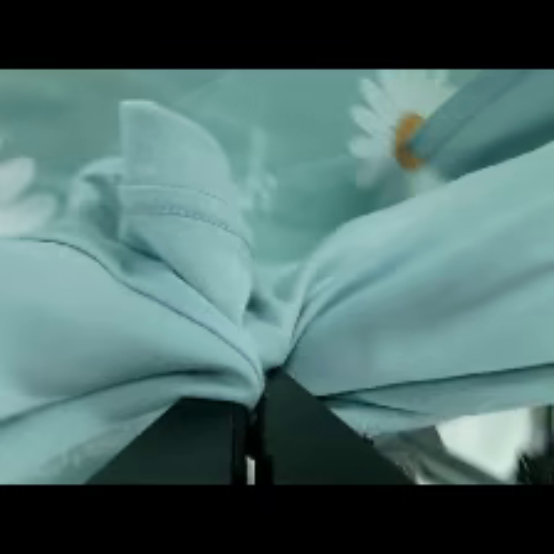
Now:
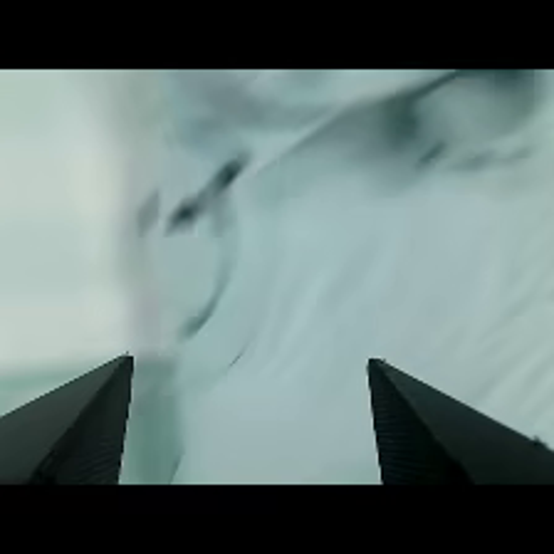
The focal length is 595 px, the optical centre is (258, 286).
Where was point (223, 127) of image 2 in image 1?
out of view
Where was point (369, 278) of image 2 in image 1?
out of view
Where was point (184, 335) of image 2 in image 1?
out of view
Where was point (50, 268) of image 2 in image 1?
out of view
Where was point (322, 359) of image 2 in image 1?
out of view
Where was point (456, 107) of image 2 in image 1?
out of view
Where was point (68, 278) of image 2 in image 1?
out of view
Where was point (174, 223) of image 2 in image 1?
out of view
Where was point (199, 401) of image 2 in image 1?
out of view
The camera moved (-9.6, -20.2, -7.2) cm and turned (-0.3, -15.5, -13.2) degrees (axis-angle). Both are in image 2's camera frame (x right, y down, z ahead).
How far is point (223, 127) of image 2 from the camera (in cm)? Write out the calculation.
Match in image 1: out of view, so can't triangulate
Depth by eye ≈ 27.4 cm
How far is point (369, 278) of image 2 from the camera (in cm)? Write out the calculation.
Match in image 1: out of view, so can't triangulate
Depth by eye ≈ 31.3 cm
